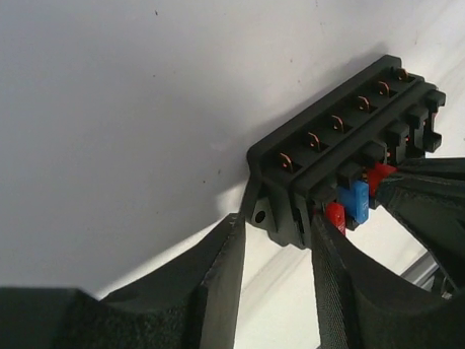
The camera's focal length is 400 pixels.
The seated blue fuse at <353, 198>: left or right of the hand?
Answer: Right
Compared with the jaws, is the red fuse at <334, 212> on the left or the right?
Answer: Right
